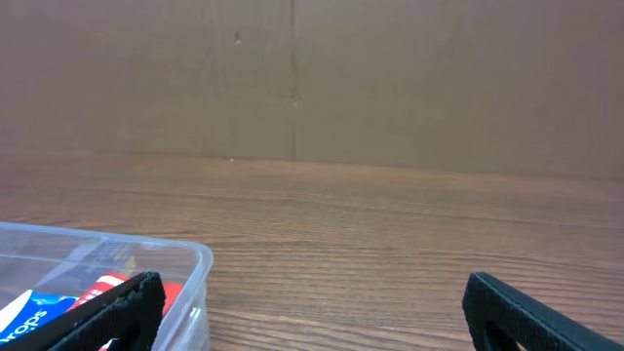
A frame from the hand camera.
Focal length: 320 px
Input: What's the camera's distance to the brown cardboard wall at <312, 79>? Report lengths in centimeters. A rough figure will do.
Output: Its depth is about 58cm.
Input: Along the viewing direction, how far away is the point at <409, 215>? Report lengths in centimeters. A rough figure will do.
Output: Around 47cm.
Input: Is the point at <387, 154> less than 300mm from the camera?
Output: no
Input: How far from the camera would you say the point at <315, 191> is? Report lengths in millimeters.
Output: About 534mm from the camera.
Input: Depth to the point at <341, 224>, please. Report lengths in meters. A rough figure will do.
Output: Around 0.45m.
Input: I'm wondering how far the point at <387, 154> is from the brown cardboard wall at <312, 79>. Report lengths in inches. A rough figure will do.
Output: Looks like 8in.
